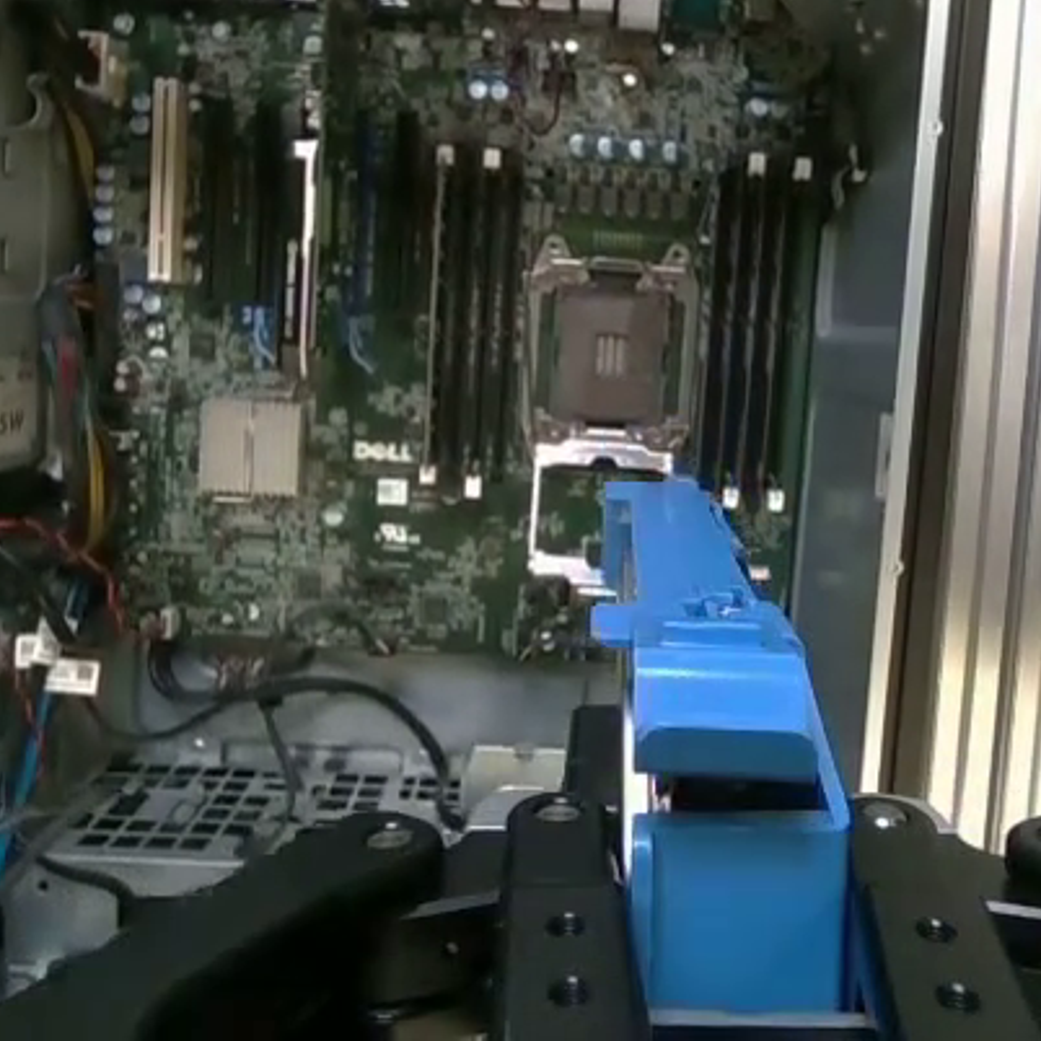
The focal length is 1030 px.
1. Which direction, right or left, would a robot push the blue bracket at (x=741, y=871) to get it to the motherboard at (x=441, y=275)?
left
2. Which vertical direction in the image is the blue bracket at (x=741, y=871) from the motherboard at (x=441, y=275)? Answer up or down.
down
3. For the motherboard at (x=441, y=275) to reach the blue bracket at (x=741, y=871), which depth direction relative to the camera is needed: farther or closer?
closer
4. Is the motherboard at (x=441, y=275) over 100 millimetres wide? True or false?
True.
